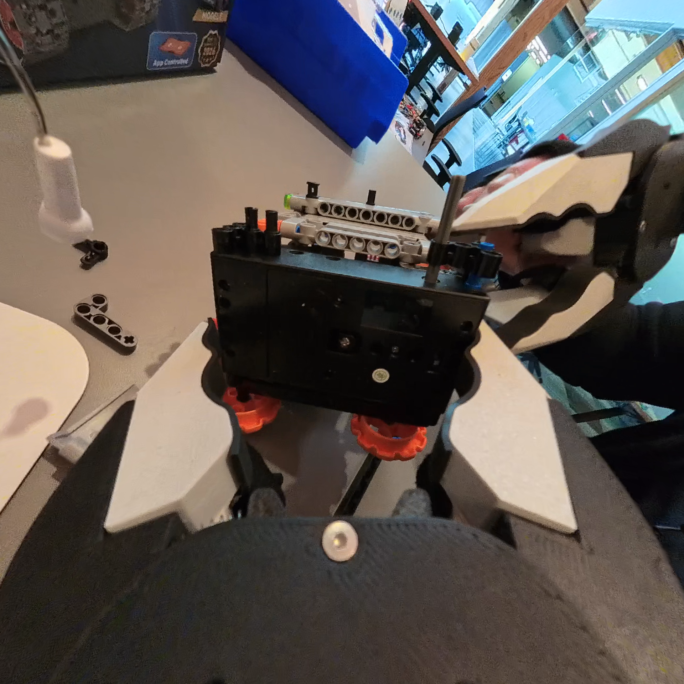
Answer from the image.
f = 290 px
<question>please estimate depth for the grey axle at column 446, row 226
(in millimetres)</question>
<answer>About 104 mm.</answer>
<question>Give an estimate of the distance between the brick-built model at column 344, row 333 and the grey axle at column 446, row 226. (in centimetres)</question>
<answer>About 5.4 cm.</answer>
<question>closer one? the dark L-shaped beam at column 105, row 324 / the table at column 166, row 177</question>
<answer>The dark L-shaped beam.</answer>
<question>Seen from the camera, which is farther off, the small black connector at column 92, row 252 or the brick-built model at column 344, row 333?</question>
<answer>The small black connector.</answer>
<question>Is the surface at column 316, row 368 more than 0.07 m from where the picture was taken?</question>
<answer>Yep.</answer>
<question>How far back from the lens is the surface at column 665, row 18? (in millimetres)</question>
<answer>About 3034 mm.</answer>
